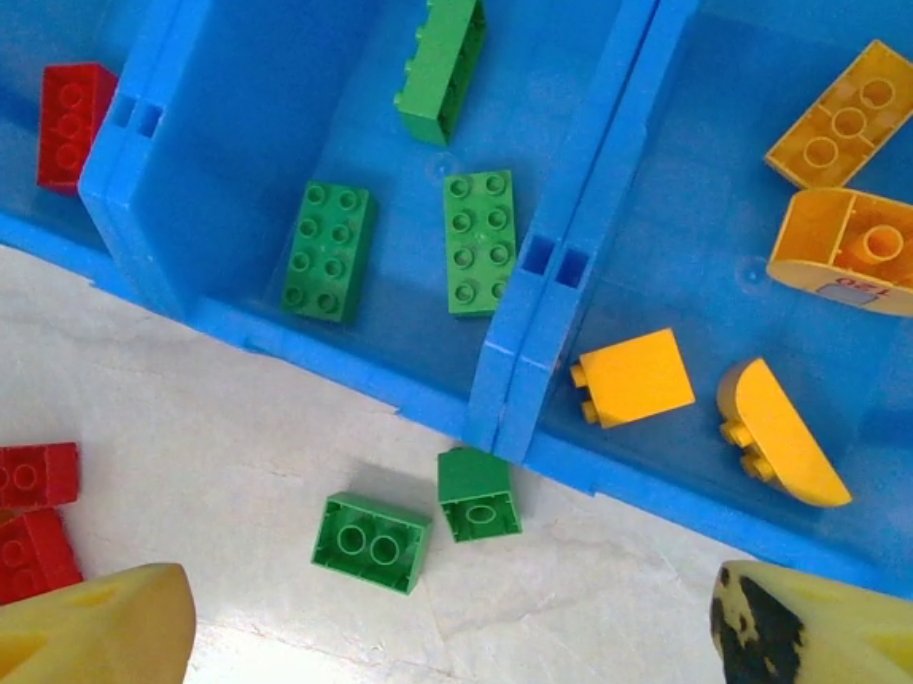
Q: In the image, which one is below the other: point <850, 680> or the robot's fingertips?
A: point <850, 680>
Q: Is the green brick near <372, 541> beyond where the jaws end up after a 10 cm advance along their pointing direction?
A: yep
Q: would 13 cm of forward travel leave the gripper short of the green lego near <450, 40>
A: yep
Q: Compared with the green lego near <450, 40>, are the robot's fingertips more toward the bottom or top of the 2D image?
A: bottom
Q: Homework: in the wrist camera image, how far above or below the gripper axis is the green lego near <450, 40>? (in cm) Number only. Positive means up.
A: 7.8
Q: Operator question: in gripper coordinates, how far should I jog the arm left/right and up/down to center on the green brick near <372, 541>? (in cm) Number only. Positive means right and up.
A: [-3.3, -12.6]
